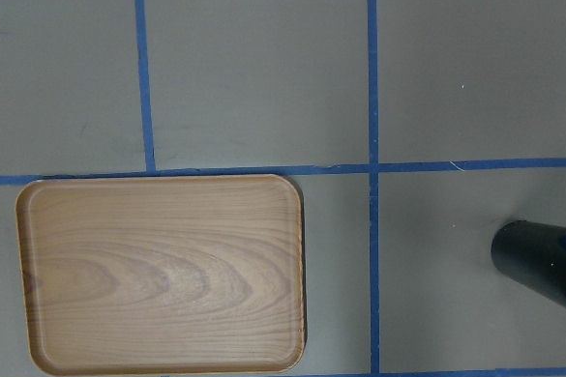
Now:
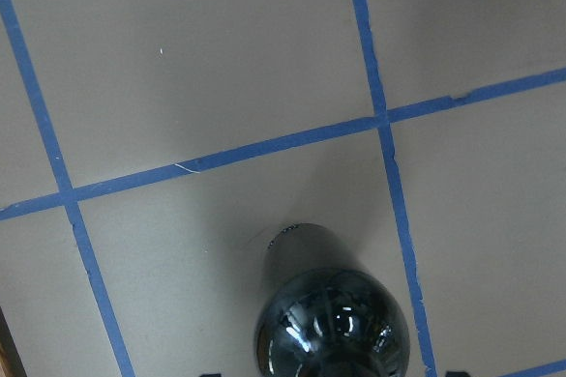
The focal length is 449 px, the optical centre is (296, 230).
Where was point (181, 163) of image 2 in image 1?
[454, 162]
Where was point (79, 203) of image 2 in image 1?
[379, 174]
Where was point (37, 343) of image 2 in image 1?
[319, 263]
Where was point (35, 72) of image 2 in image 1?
[379, 82]
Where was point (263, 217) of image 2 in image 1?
[498, 210]
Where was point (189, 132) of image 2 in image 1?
[465, 143]
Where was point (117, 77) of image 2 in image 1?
[430, 97]
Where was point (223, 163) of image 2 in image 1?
[482, 168]
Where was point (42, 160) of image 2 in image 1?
[364, 140]
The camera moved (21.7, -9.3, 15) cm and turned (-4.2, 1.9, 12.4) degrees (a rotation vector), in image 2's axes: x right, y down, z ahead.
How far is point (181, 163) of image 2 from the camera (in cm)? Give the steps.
Same point in image 1: (454, 162)
Lens distortion: small
Without the rotation = (454, 162) rotated by (4.2, -1.9, -12.4) degrees = (418, 98)
Disparity in x = 418 − 181 = 237 px
Pixels from centre = 418 − 296 = 122 px
Depth = (focal length × move right − pixels from centre × move ahead) / disparity = (449 × 21.7 − 122 × 15) / 237 = (9743.3 − 1830) / 237 = 7913.3 / 237 = 33.4 cm
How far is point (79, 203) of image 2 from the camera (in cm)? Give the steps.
Same point in image 1: (379, 174)
Lens distortion: small
Without the rotation = (379, 174) rotated by (4.2, -1.9, -12.4) degrees = (347, 126)
Disparity in x = 347 − 79 = 268 px
Pixels from centre = 347 − 296 = 51 px
Depth = (focal length × move right − pixels from centre × move ahead) / disparity = (449 × 21.7 − 51 × 15) / 268 = (9743.3 − 765) / 268 = 8978.3 / 268 = 33.5 cm
